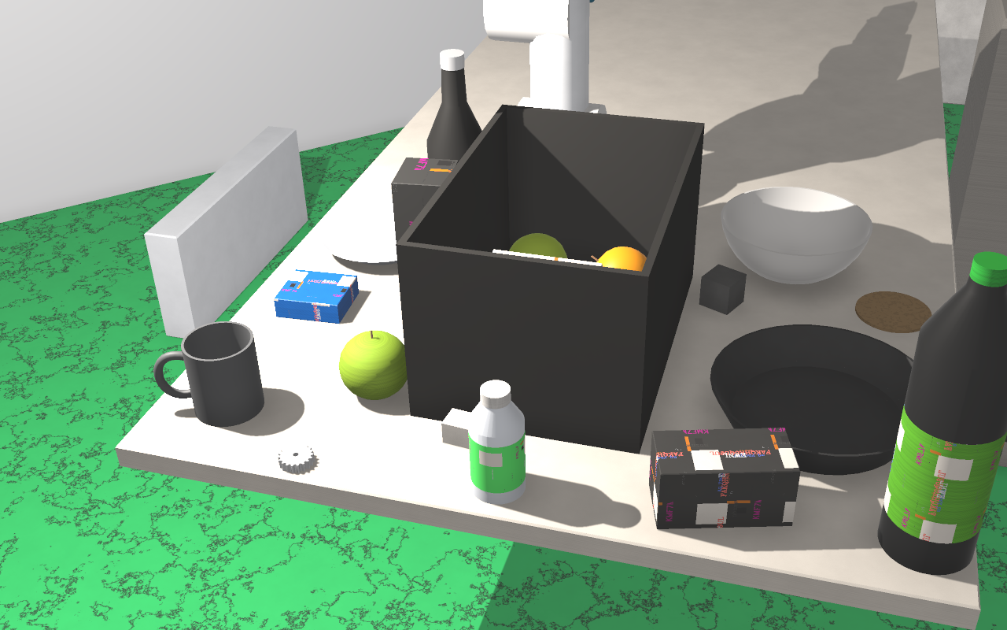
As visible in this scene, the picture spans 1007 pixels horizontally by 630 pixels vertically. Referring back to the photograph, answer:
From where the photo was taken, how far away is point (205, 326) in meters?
1.276

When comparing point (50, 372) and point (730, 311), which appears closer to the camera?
point (730, 311)

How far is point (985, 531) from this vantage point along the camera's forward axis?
218.2 cm

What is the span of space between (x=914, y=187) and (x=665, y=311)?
0.661m

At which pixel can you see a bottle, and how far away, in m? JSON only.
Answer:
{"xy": [950, 428], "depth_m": 0.966}

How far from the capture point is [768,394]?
4.216 ft

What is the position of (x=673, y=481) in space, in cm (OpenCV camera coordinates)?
(16.1, 15.8, 107.9)

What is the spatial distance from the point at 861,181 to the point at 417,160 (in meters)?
0.751

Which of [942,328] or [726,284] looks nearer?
[942,328]

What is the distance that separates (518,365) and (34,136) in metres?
2.572

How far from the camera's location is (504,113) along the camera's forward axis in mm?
1447

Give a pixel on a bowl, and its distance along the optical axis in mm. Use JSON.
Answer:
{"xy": [794, 232], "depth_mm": 1571}

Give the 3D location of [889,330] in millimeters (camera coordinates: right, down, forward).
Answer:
(473, 19, 1392)

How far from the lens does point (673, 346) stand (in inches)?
54.27

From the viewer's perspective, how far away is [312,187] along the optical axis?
3506mm

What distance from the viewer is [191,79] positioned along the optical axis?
3.440 m

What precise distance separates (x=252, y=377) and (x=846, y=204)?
32.28 inches

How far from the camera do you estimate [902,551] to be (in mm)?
1057

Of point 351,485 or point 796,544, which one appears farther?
point 351,485
